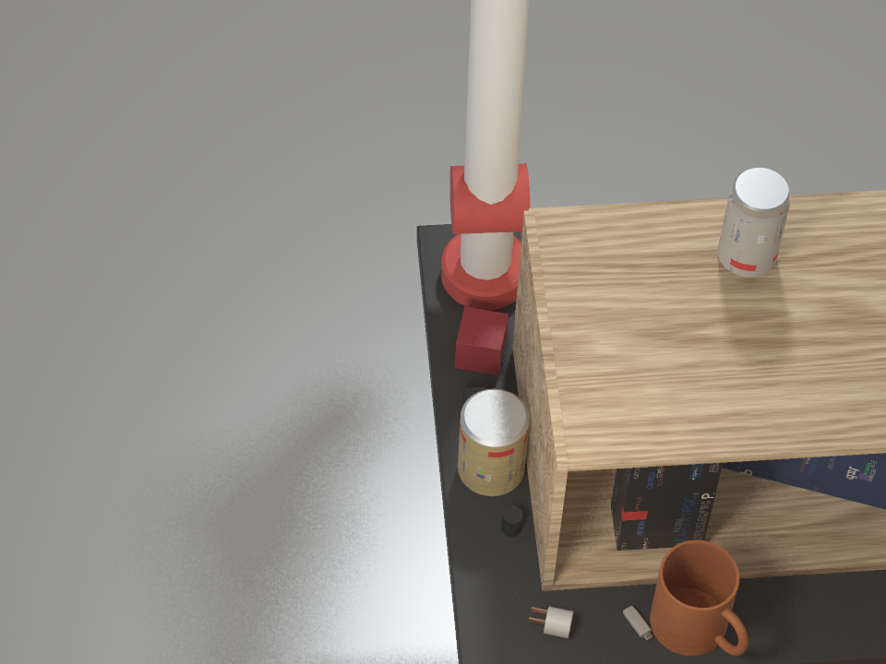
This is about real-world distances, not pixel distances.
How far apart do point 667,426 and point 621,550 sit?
9.53 inches

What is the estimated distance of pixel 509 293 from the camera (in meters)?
2.548

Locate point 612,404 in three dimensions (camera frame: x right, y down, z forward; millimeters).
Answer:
(168, 72, 2191)

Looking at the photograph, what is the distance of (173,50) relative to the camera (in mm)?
3606

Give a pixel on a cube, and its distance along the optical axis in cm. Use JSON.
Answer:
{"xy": [481, 340], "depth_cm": 247.9}

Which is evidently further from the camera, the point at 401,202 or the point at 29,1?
the point at 29,1

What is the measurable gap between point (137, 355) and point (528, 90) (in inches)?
31.19

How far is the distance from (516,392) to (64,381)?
3.172 feet

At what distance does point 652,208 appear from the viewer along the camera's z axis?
7.661 feet

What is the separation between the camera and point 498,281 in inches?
100.27

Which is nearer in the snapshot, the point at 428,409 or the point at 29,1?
the point at 428,409

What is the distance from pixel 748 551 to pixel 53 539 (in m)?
1.119

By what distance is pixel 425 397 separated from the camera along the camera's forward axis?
3225mm

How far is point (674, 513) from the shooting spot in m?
2.315

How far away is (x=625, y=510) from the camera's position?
7.555ft

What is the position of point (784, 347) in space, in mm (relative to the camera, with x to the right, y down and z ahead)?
(346, 15, 2236)

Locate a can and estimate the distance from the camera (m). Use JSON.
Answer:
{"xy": [493, 442], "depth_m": 2.332}

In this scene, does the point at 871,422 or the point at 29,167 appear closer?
the point at 871,422

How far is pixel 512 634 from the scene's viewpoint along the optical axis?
2.325 metres
